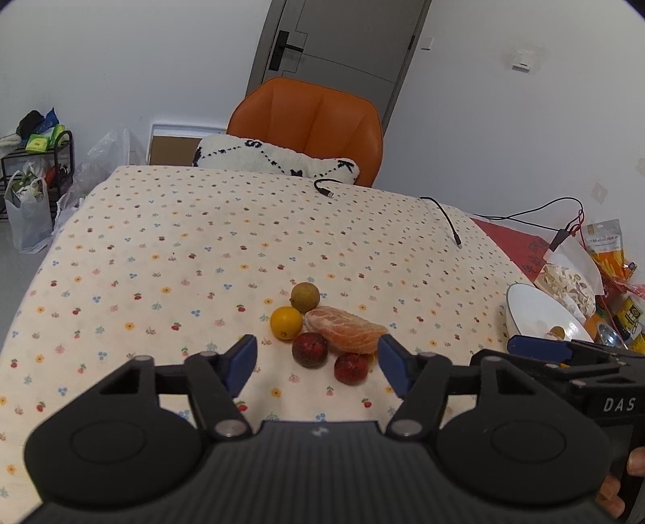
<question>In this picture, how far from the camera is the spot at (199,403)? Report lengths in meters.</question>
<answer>The depth is 0.068 meters.</answer>
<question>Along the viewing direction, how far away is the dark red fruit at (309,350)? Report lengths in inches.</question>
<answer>Roughly 8.1 inches from the viewpoint.</answer>
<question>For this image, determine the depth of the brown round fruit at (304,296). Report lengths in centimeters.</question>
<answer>Close to 24.4 centimeters.</answer>
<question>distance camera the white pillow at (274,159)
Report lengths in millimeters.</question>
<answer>About 799 millimeters.</answer>
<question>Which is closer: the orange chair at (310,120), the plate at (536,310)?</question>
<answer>Closer: the plate</answer>
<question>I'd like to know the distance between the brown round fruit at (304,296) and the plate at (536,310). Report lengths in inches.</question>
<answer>About 13.5 inches apart.</answer>
